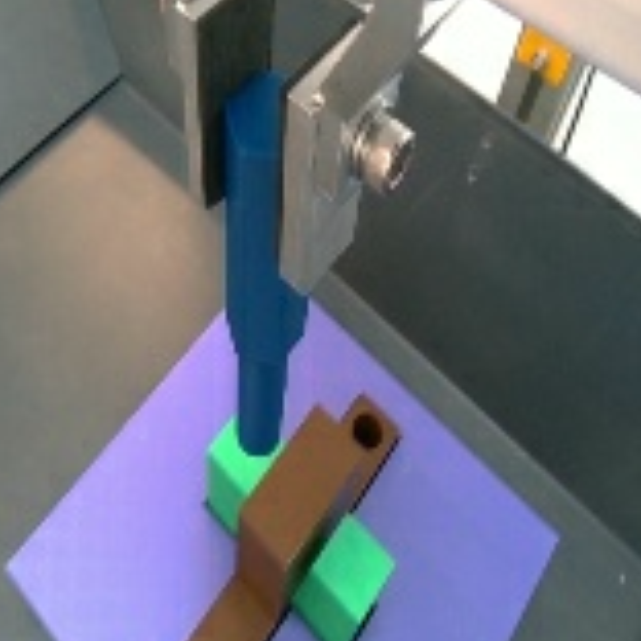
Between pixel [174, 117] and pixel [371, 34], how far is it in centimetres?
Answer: 49.8 centimeters
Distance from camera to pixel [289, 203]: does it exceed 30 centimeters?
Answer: no
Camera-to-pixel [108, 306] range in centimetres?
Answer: 48.7 centimeters
